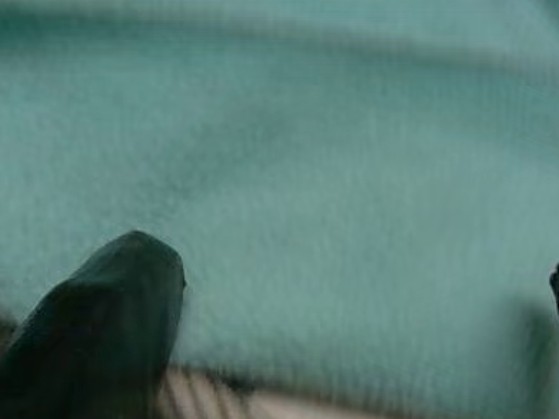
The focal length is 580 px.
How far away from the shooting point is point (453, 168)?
118mm

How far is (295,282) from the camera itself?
100 mm

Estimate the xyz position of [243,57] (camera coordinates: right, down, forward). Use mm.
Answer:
(-7, -31, 122)

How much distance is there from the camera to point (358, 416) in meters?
0.10

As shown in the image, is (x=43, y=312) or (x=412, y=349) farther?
(x=412, y=349)

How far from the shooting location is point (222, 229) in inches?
4.08

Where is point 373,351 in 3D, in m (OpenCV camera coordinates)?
(0.016, 0.025, 0.099)

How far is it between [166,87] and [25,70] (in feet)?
0.08

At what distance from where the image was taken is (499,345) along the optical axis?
103 mm

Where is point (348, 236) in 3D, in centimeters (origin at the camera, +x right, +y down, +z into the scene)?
(1.3, 0.5, 10.4)

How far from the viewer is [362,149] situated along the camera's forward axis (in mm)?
114

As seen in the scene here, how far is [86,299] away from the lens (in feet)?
0.24

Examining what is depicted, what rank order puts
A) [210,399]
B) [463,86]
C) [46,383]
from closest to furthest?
[46,383]
[210,399]
[463,86]

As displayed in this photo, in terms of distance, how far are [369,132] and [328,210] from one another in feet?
0.07

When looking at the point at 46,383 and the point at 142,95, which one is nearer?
the point at 46,383

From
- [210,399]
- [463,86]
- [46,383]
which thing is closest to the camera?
[46,383]

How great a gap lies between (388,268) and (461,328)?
0.02m

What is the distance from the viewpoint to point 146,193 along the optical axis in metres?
0.10

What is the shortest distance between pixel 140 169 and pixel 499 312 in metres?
0.07

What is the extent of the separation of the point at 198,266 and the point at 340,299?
25 mm

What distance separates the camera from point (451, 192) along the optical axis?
0.11m
